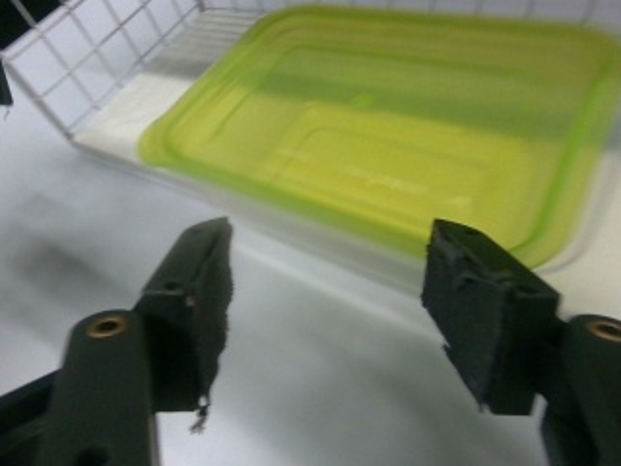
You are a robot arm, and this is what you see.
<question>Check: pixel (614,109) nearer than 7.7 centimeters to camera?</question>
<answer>no</answer>
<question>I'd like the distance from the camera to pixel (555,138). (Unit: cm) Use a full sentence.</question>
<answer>The z-distance from the camera to pixel (555,138) is 18.8 centimeters.</answer>
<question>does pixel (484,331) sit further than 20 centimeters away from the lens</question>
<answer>no</answer>
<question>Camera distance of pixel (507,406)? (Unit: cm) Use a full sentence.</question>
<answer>Relative to the camera, pixel (507,406) sits at a depth of 7.9 centimeters.</answer>
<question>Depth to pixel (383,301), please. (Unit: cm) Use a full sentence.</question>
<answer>In this image, the depth of pixel (383,301) is roughly 17.7 centimeters.</answer>
